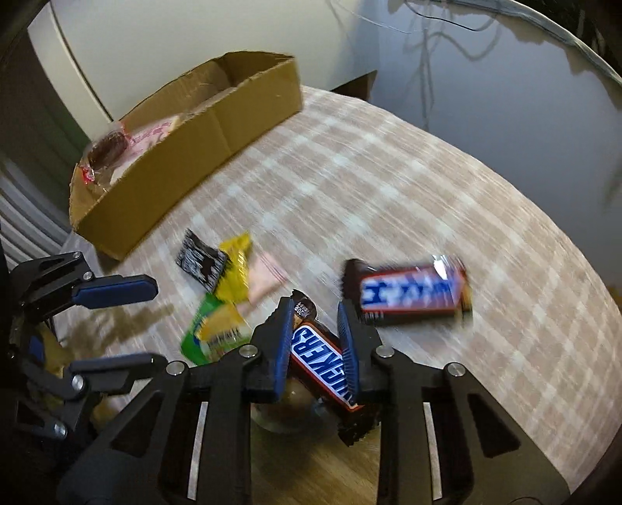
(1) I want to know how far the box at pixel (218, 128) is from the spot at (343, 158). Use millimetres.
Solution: 109 millimetres
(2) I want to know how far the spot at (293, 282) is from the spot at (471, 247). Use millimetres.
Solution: 121 millimetres
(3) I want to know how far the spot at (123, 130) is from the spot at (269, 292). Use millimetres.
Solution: 227 millimetres
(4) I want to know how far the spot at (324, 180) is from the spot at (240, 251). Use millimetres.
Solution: 82 millimetres
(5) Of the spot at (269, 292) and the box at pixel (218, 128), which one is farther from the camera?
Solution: The box at pixel (218, 128)
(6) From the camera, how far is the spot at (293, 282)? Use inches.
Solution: 5.6 inches
